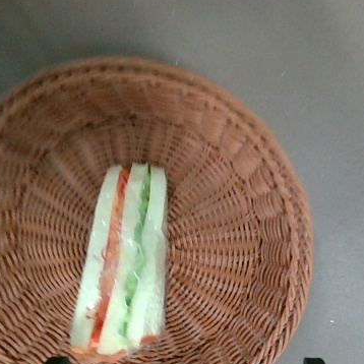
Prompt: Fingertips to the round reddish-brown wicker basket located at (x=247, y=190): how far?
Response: Roughly 7.7 in

